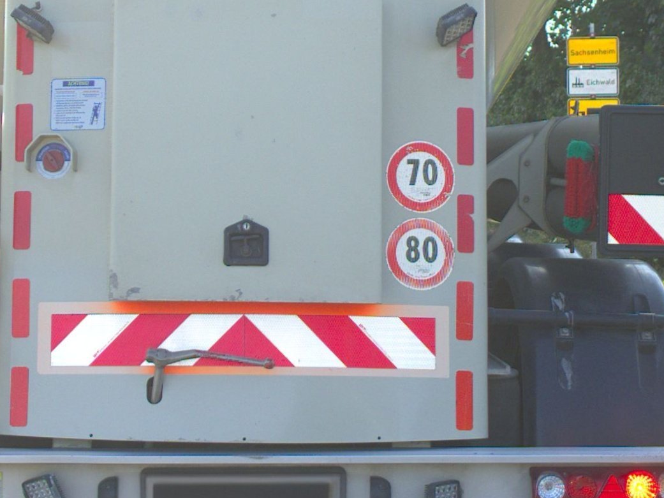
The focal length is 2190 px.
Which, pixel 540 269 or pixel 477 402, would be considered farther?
pixel 540 269

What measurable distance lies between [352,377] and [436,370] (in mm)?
244

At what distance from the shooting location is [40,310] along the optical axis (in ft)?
19.4

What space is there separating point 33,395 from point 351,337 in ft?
2.86

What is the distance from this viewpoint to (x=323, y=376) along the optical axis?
5866mm

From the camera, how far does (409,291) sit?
236 inches

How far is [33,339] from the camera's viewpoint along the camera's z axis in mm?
5884

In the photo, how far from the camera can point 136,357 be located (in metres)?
5.86

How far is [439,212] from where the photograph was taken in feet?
19.7

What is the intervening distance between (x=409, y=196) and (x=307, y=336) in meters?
0.48

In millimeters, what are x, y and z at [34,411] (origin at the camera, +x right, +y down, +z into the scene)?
(-800, 434, 5856)

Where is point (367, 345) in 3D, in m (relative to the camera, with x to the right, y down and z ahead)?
(0.10, 0.26, 5.85)

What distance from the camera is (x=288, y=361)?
584cm

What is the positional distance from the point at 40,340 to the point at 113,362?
229 mm

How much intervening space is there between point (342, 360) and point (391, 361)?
133 millimetres

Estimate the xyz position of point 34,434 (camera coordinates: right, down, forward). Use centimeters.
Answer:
(-80, 49, 584)

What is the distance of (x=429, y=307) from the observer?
19.6 ft

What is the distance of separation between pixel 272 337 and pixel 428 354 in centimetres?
42

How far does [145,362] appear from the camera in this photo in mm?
5818

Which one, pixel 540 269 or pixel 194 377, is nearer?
pixel 194 377
